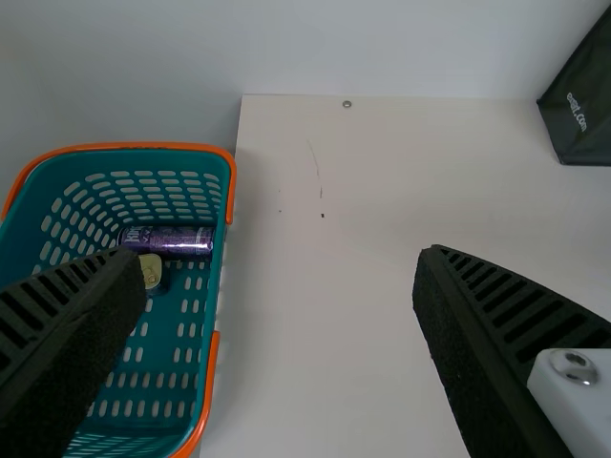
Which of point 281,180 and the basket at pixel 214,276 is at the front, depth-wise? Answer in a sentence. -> Between the basket at pixel 214,276 and point 281,180, the nearer to the camera turns out to be the basket at pixel 214,276.
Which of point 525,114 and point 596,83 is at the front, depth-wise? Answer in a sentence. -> Between point 596,83 and point 525,114, the nearer to the camera turns out to be point 596,83.
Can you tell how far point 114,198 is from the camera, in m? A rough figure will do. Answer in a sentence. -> In this image, the depth of point 114,198 is roughly 0.58 m.
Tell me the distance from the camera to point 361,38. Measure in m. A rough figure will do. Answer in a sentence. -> The picture puts point 361,38 at a depth of 0.51 m.
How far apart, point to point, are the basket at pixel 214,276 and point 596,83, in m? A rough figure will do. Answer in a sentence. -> A string stretched from the basket at pixel 214,276 to point 596,83 would measure 0.54 m.
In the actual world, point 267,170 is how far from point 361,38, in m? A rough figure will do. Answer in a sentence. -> As the crow flies, point 267,170 to point 361,38 is 0.22 m.
